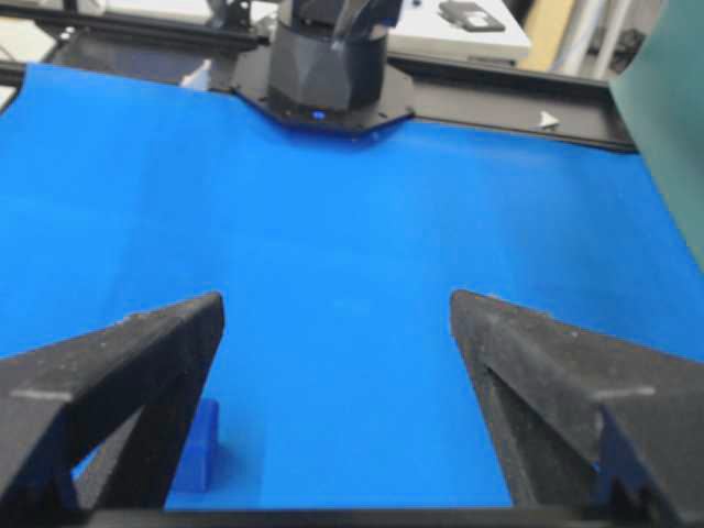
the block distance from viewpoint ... 39.8 centimeters
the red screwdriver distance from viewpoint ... No red screwdriver in this image
